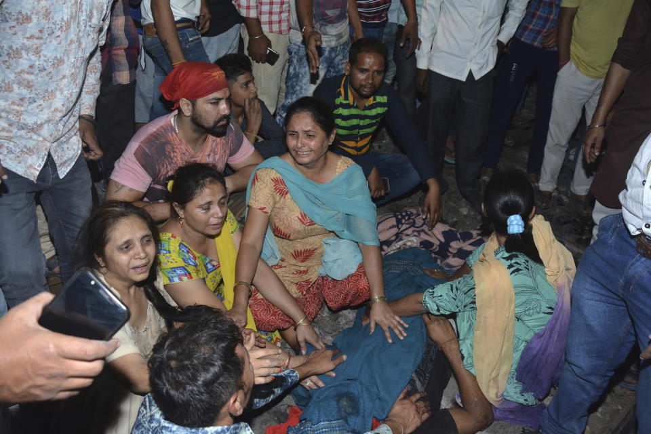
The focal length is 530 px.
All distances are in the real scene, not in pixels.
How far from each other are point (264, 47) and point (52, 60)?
179 centimetres

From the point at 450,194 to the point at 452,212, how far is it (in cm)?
23

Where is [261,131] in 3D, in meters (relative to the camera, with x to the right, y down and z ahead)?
(-0.49, -0.65, 4.01)

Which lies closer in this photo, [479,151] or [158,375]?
[158,375]

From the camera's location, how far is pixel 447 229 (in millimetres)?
3742

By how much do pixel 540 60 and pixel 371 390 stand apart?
10.6 feet

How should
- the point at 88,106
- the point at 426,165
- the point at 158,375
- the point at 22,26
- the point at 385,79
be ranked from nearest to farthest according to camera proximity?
the point at 158,375, the point at 22,26, the point at 88,106, the point at 426,165, the point at 385,79

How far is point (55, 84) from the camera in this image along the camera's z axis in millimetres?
2471

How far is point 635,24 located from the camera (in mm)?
2791

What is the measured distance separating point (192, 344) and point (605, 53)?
377 centimetres

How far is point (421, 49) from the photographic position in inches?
161

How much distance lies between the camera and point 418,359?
271cm

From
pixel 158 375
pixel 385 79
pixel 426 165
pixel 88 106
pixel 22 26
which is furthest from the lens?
pixel 385 79

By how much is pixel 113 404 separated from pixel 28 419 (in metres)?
0.33

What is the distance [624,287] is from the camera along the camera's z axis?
213 centimetres

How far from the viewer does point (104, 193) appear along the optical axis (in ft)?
13.1

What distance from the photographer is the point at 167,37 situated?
131 inches

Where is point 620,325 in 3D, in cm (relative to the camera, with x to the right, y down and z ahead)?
(128, 47, 230)

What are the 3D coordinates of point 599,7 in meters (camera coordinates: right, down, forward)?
(2.00, -1.52, 3.85)

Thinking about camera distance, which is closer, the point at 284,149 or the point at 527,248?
the point at 527,248

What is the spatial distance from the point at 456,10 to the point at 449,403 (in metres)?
2.77

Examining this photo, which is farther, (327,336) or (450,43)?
(450,43)

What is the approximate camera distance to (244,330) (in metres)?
2.53
